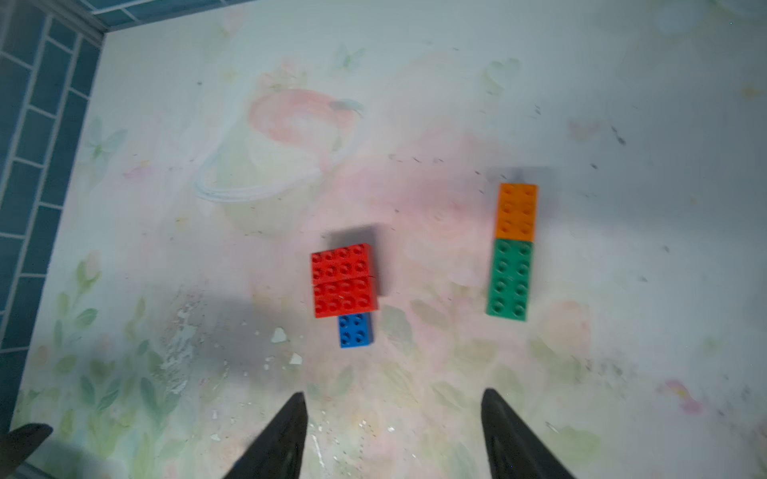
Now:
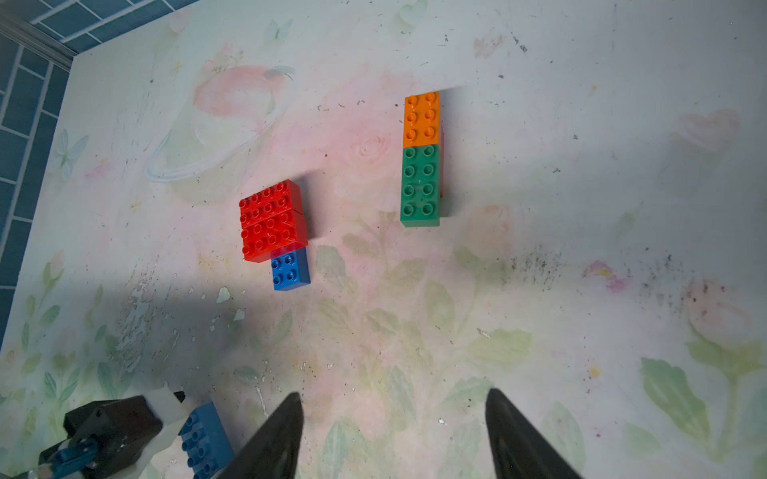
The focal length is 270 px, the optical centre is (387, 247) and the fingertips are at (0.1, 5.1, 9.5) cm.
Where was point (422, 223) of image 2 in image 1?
[506, 316]
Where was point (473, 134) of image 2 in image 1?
[558, 222]
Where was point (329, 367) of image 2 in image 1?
[390, 429]
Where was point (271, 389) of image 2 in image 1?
[328, 440]
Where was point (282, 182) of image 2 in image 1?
[357, 242]
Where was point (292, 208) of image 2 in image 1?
[368, 275]
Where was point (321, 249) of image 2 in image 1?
[386, 309]
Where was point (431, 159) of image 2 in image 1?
[525, 258]
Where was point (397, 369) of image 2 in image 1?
[461, 446]
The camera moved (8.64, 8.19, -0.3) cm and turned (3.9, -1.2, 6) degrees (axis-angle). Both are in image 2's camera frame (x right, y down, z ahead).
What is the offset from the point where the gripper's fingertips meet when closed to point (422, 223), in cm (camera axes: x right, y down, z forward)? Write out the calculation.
Match in image 1: (506, 316)
Lens distortion: small
Without the rotation = (506, 316) rotated by (-3.9, 1.2, -6) degrees = (523, 323)
Disparity in x = 523 - 422 = 101 px
Pixels from centre = 523 - 387 = 136 px
Depth = (focal length × move right - pixels from centre × move ahead) / disparity = (270 × 8.64 - 136 × (-0.3)) / 101 = (2332.8 - (-40.8)) / 101 = 2373.6 / 101 = 23.5 cm
Right of the camera ≈ 3.1 cm
Down from the camera ≈ -1.9 cm
Offset = (right, down, depth) - fingertips = (3.1, -1.9, 23.5) - (0.1, 5.1, 9.5) = (3.0, -7.0, 14.0) cm
Is that point where the fingertips would close? no
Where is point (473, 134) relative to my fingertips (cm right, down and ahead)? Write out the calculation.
Match in image 1: (558, 222)
Lens distortion: small
Without the rotation = (558, 222) rotated by (-3.9, 1.2, -6) degrees = (562, 222)
Disparity in x = 562 - 473 = 89 px
Pixels from centre = 562 - 387 = 175 px
Depth = (focal length × move right - pixels from centre × move ahead) / disparity = (270 × 8.64 - 175 × (-0.3)) / 89 = (2332.8 - (-52.5)) / 89 = 2385.3 / 89 = 26.8 cm
Right of the camera ≈ 8.5 cm
Down from the camera ≈ -10.5 cm
Offset = (right, down, depth) - fingertips = (8.5, -10.5, 26.8) - (0.1, 5.1, 9.5) = (8.4, -15.6, 17.3) cm
Is that point where the fingertips would close? no
